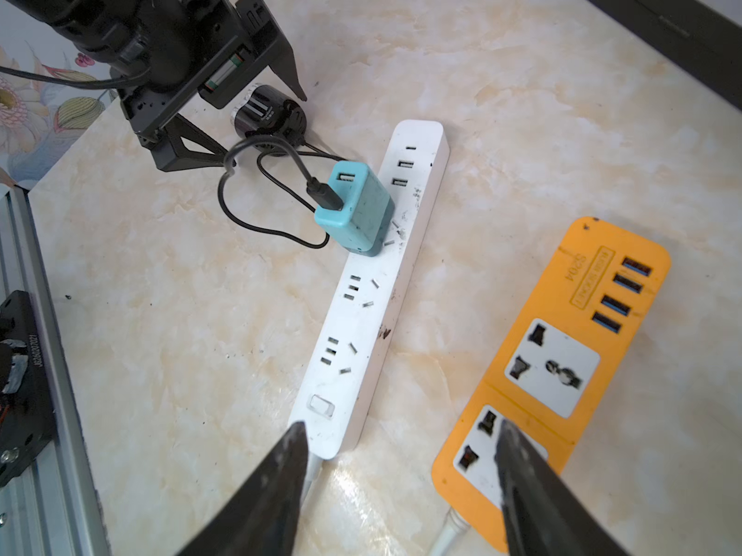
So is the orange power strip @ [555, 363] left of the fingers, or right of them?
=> Confirmed: right.
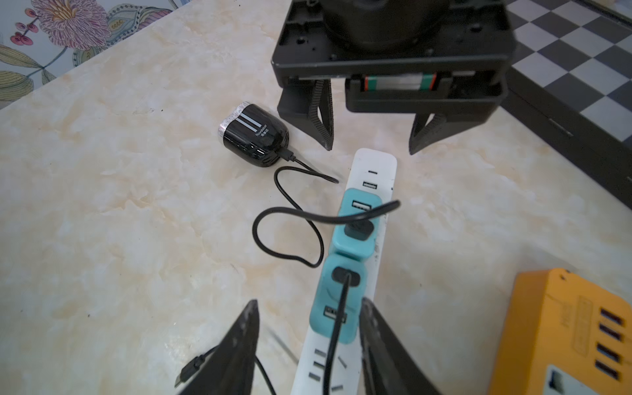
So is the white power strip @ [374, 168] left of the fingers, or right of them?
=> Confirmed: right.
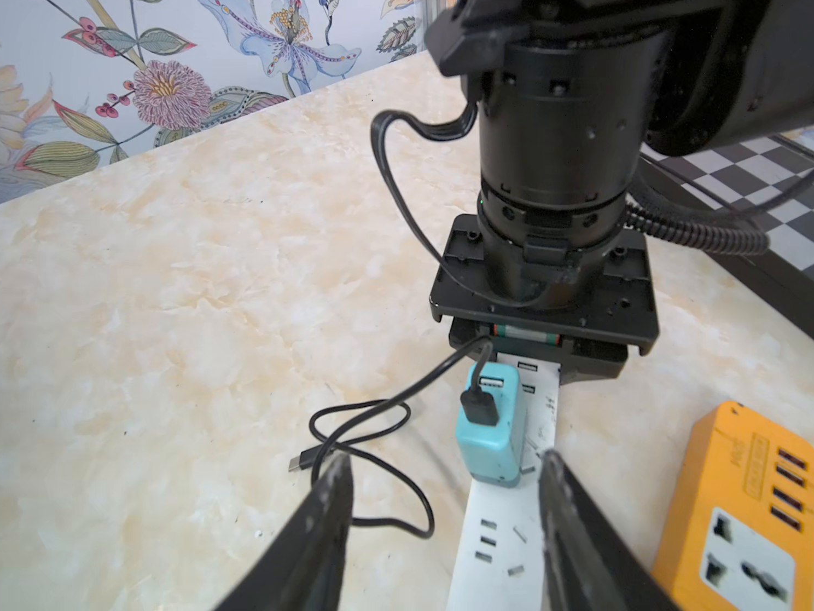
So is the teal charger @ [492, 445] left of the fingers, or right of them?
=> Confirmed: right.
